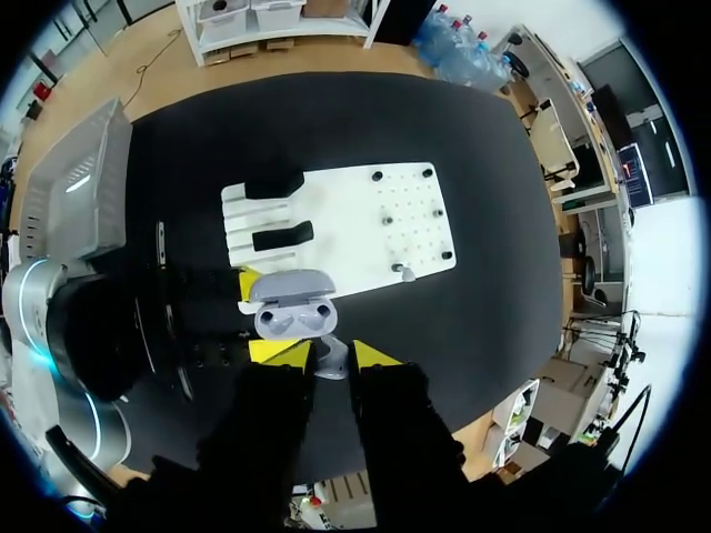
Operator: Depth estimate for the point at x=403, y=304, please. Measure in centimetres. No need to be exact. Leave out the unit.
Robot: 30
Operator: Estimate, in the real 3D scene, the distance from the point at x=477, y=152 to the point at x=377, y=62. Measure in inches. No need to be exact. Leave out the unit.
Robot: 54
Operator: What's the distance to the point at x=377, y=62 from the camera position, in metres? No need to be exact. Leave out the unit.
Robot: 1.14
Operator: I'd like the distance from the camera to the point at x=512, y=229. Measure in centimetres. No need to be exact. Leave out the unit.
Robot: 35
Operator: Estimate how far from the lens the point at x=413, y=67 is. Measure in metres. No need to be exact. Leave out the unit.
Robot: 1.19
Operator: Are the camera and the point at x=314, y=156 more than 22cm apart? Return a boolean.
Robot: True
